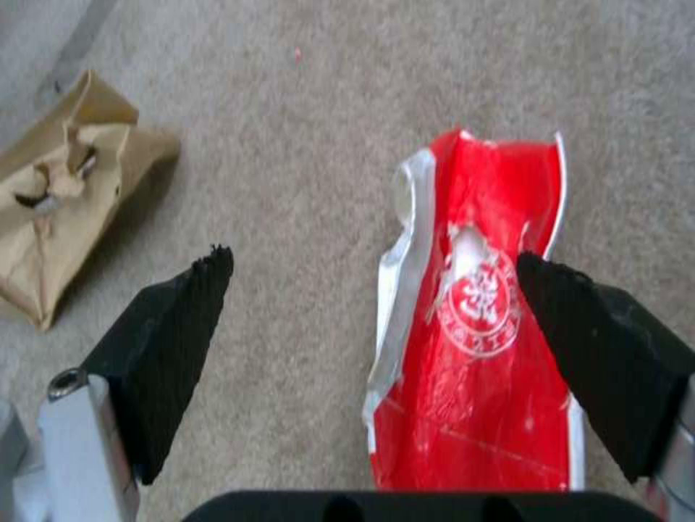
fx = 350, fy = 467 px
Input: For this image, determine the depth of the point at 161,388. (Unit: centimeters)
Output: 7.8
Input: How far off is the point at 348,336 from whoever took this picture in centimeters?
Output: 21.8
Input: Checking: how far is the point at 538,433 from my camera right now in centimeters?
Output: 15.2
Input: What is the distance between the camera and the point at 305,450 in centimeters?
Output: 20.3
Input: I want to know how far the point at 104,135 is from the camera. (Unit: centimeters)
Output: 24.5
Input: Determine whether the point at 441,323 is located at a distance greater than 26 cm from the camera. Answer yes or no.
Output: No.
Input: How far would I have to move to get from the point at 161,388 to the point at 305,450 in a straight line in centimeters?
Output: 13.9
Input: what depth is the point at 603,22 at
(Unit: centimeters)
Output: 24.6
